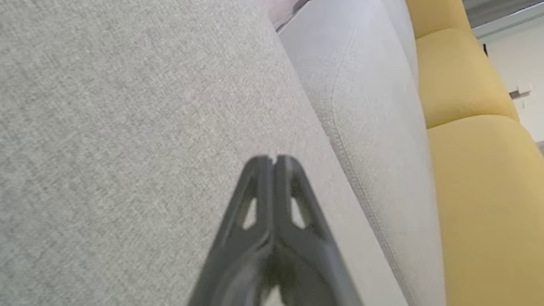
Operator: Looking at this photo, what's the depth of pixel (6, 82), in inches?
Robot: It's roughly 5.3 in from the lens.
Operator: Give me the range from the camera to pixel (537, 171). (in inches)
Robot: Somewhere near 50.7 in.
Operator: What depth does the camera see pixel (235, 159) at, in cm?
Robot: 23.6 cm from the camera.
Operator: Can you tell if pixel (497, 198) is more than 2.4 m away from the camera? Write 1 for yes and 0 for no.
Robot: 0
